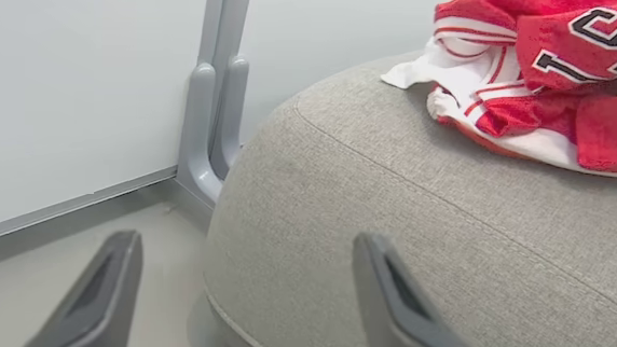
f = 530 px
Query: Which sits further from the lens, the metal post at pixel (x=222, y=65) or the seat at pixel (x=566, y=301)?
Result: the metal post
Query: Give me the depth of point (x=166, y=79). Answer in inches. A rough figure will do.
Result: 27 inches
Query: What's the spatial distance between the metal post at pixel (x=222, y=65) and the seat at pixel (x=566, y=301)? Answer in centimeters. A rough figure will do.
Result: 54 centimeters
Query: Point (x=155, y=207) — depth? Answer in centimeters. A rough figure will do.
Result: 80 centimeters
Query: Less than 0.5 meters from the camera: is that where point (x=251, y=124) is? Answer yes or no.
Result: no
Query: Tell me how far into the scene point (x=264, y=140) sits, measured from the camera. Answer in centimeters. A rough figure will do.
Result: 46 centimeters
